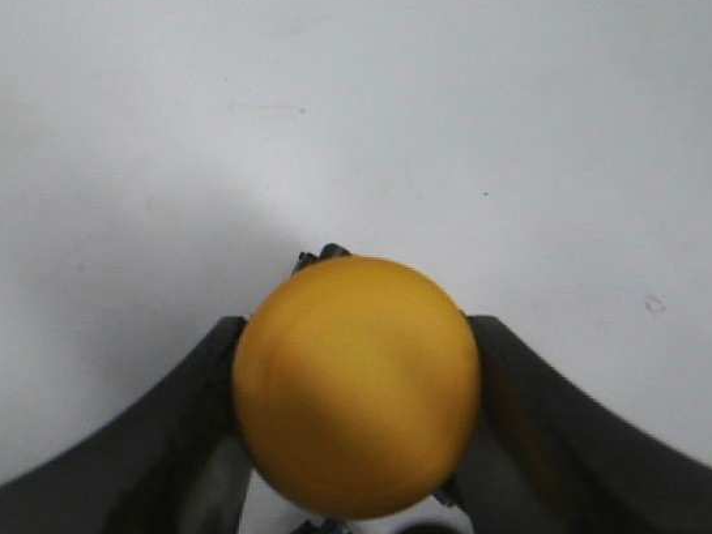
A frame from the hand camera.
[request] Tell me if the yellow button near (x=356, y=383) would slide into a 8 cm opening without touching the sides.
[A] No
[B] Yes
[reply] B
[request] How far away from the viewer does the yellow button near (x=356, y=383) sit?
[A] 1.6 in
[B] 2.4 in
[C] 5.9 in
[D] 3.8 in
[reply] D
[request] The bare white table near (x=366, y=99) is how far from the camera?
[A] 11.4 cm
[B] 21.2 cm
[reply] B
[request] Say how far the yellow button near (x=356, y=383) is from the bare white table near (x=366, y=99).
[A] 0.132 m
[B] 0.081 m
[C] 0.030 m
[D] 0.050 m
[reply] A
